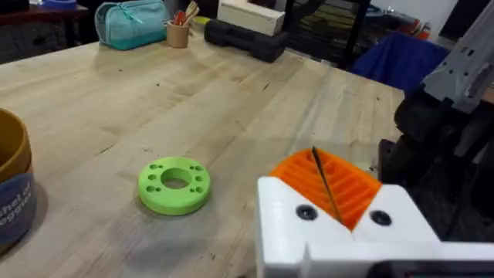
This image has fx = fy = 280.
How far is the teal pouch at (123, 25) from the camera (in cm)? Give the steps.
True size ≈ 18.6 cm
Endpoints: (95, 27), (166, 22)
Size in the image = √((166 - 95)² + (27 - 22)²) = 71 px
Distance = focal length × true size / size in the image = 280 × 18.6 / 71 = 73.4 cm
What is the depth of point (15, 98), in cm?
44.4
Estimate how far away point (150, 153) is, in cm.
40.7
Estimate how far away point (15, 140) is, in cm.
27.6
